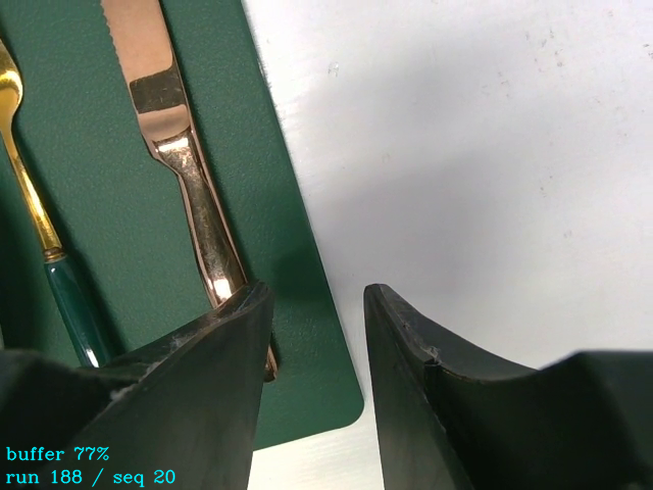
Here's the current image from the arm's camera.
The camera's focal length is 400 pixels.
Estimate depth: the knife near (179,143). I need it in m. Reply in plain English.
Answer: The knife near (179,143) appears at a camera distance of 0.144 metres.
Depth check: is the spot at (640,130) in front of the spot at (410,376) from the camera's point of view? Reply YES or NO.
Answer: NO
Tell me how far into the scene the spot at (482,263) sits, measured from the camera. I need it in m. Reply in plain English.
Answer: In this image, the depth of the spot at (482,263) is roughly 0.166 metres.
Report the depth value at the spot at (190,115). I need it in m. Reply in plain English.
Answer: From the look of it, the spot at (190,115) is 0.142 metres from the camera.
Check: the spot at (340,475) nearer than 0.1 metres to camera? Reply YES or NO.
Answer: NO
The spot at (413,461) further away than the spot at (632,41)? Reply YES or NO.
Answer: NO
